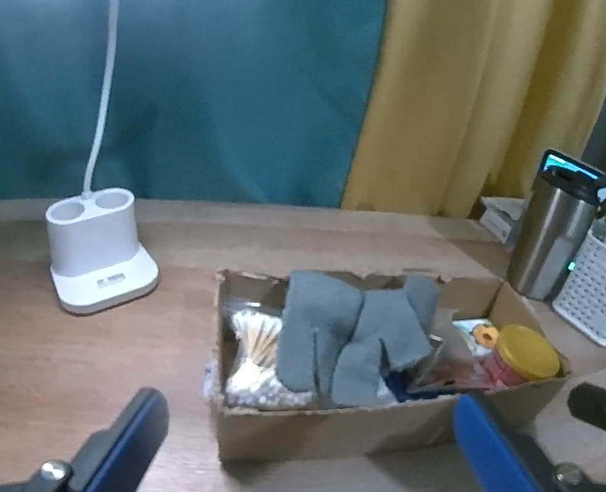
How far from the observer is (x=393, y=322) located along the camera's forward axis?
0.762 ft

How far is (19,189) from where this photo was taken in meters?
0.43

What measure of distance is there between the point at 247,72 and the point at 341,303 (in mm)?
316

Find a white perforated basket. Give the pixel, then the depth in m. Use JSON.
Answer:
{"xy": [599, 288], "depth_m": 0.343}

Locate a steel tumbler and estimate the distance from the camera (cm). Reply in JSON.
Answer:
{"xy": [550, 239], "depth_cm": 38.0}

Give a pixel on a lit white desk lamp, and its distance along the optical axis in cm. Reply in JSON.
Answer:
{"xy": [99, 257], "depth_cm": 32.1}

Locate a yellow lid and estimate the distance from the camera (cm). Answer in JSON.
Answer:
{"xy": [525, 353], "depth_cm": 23.4}

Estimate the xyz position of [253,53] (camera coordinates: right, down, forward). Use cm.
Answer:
(-5.9, -23.1, 40.3)

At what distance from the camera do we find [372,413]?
17.8 centimetres

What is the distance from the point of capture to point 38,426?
18.8 cm

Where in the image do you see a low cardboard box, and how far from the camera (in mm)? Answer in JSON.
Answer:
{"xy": [329, 435], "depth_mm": 188}

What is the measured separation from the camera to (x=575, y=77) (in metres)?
0.45

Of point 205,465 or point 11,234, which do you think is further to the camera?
point 11,234

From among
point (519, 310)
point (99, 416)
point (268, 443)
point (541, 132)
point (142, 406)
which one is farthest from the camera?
point (541, 132)

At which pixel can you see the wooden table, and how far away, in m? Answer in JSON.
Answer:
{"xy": [4, 386], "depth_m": 0.204}

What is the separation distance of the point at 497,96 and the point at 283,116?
33.1 cm

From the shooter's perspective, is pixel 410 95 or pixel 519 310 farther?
pixel 410 95

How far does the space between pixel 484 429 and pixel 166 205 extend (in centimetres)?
47.9

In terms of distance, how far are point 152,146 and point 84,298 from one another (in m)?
0.24

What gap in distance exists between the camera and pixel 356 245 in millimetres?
470

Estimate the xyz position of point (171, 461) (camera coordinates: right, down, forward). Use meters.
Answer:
(-0.084, 0.132, 0.195)

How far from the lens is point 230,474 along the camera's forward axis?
7.72 inches

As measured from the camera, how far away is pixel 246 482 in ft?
0.63
